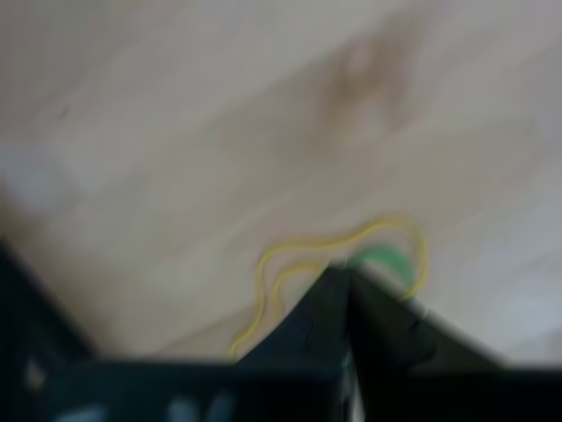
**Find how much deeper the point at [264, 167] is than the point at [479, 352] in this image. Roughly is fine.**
126 millimeters

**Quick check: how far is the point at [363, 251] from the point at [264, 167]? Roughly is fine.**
66 millimeters

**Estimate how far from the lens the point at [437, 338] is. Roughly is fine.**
63 millimeters

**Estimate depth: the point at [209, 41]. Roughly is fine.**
168 millimeters

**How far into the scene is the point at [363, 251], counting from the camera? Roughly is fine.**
194 millimeters

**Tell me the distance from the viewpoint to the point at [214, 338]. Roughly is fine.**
216 millimeters

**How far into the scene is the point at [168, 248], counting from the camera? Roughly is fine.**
201 millimeters

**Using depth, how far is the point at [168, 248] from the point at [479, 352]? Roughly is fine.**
169 millimeters

